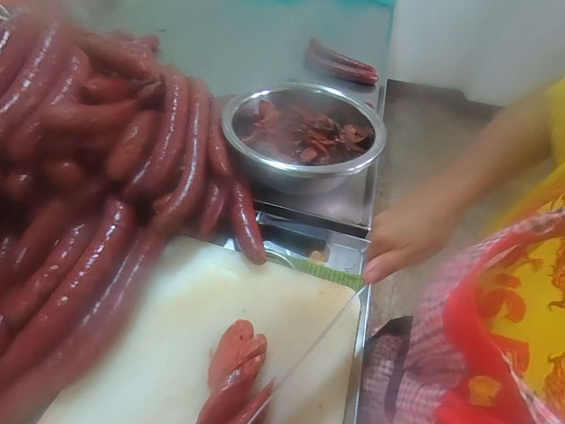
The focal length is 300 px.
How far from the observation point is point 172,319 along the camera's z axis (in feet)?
1.24

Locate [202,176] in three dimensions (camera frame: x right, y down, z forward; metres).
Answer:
(-0.118, -0.053, 0.437)

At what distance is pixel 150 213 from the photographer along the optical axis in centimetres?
43.9

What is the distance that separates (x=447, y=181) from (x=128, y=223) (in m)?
0.41

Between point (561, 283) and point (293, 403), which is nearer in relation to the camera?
point (561, 283)

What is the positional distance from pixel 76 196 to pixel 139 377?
0.26m

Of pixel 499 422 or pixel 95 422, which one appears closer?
pixel 499 422

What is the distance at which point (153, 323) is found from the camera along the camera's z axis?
374mm

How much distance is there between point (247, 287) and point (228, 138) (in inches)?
9.38

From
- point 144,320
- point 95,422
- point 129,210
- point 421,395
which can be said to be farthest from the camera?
point 129,210

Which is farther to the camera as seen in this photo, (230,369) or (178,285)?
(178,285)

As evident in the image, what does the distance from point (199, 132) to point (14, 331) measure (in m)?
0.34

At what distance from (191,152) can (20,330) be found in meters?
0.29

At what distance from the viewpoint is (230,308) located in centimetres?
39.1

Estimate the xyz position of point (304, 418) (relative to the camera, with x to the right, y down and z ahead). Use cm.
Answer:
(2.3, 22.0, 31.4)

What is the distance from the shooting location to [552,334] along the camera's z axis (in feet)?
0.57

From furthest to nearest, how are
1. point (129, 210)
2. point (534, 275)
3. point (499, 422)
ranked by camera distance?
point (129, 210) → point (534, 275) → point (499, 422)

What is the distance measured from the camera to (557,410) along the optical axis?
149mm

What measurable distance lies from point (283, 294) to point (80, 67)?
46.1 cm

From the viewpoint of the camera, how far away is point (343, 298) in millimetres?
413

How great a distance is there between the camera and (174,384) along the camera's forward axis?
332mm

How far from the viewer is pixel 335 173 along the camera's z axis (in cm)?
45.6

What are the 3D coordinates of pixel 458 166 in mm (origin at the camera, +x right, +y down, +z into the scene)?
(188, -48, 316)
